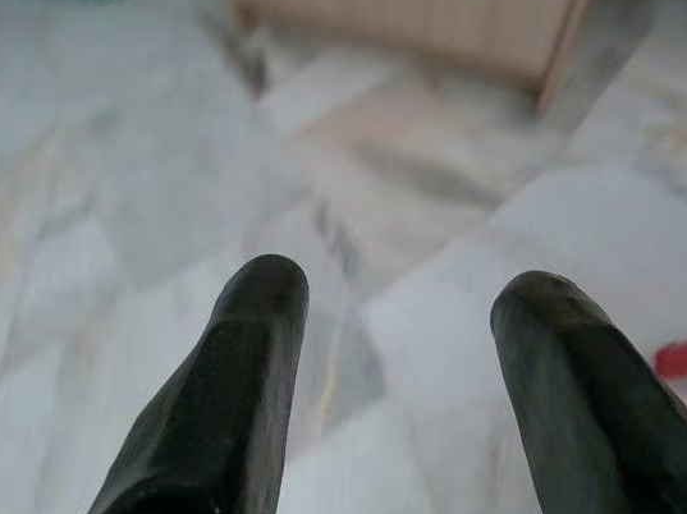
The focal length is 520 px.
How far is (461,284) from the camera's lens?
2.475 ft

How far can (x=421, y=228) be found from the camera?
0.80 metres

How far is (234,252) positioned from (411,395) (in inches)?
13.64

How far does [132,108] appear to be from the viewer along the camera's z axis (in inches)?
37.29

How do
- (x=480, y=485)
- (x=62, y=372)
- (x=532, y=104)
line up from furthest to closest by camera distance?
(x=532, y=104)
(x=62, y=372)
(x=480, y=485)

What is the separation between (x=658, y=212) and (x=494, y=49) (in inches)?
14.20

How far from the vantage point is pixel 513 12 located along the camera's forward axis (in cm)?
72.6

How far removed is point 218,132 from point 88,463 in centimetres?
54.8

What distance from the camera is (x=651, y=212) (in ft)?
2.58

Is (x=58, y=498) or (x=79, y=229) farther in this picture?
(x=79, y=229)

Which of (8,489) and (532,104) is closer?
(8,489)

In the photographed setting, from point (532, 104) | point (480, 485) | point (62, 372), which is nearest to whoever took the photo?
point (480, 485)

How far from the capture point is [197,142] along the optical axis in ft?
2.96

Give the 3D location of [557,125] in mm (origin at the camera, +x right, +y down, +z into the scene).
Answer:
(358, -219, 855)

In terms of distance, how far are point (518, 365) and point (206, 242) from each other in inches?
30.43

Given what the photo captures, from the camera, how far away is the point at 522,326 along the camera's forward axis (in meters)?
0.09

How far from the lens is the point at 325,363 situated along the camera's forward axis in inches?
28.11

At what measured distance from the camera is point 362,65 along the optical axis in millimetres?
943

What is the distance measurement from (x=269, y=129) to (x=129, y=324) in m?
0.39

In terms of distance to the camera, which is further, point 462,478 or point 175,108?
point 175,108

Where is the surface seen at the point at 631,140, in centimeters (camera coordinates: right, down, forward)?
(47.4, -19.3, 83.2)

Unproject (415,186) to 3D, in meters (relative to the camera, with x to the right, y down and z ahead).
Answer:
(0.116, -0.113, 0.830)

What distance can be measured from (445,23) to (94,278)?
67.1 cm
